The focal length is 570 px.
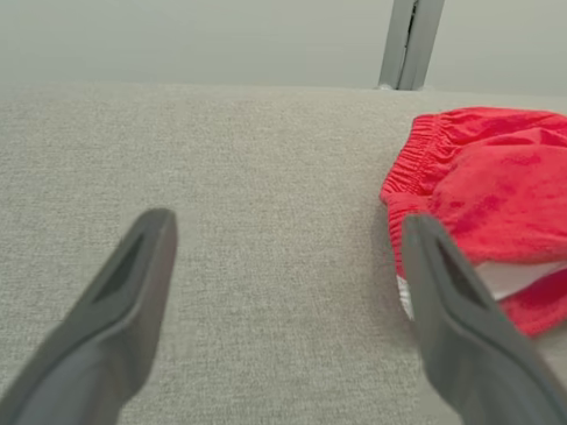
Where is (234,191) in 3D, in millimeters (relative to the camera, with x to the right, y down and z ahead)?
(-29, -13, 337)

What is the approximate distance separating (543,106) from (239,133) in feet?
0.979

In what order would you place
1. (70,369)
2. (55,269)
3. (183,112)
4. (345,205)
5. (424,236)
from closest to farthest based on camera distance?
(70,369) < (424,236) < (55,269) < (345,205) < (183,112)

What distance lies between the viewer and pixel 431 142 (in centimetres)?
34.3

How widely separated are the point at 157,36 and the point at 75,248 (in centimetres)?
58.8

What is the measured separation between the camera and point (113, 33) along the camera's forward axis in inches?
31.24

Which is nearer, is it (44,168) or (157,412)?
(157,412)

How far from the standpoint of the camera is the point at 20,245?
28.4cm

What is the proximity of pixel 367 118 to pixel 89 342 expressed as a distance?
393 millimetres

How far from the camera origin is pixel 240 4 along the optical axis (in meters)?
0.791

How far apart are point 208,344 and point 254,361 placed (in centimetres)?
2.1

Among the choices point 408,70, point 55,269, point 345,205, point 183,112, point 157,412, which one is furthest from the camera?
point 408,70

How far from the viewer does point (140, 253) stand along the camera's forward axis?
93mm

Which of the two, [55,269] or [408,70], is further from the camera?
[408,70]

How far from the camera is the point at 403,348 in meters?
0.253

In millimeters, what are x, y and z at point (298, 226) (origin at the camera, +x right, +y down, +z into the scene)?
(8, 7, 314)

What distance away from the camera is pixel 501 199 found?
9.60 inches

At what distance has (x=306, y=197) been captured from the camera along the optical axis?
338 millimetres

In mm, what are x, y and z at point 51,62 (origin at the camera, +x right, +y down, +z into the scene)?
(-335, -219, 806)

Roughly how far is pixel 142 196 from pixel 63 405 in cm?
26.5

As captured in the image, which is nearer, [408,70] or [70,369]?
[70,369]

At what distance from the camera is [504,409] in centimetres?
7.0
